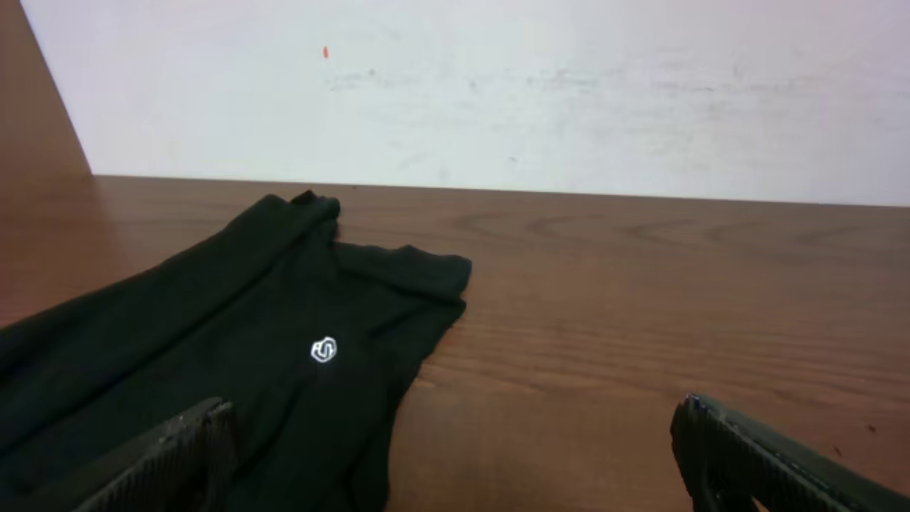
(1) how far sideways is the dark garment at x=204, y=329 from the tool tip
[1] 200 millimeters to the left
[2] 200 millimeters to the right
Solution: 1
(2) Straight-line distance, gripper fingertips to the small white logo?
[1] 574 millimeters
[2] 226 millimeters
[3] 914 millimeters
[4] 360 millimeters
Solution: 2
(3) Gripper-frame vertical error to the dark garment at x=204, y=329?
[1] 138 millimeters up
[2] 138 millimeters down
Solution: 2
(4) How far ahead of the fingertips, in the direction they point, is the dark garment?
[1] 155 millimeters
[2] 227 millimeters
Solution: 2
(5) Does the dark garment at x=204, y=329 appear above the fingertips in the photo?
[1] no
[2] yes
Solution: 2
